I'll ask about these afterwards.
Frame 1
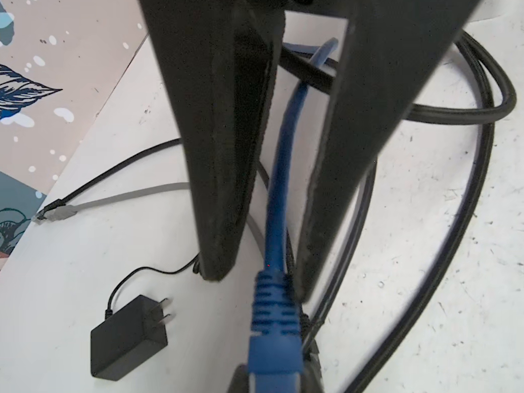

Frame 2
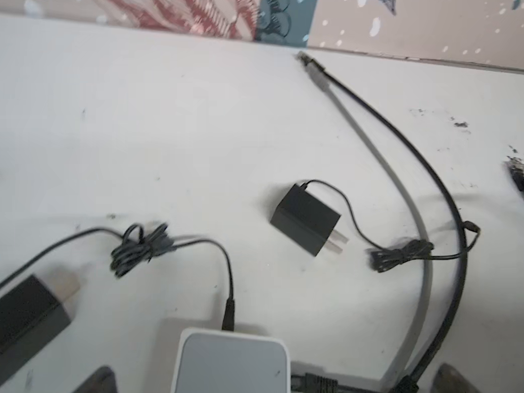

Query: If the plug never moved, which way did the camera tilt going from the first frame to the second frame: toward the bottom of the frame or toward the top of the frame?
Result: toward the bottom of the frame
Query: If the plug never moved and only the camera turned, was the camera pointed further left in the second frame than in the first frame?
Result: yes
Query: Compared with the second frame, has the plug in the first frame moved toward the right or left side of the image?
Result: left
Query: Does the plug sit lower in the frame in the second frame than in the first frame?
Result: no
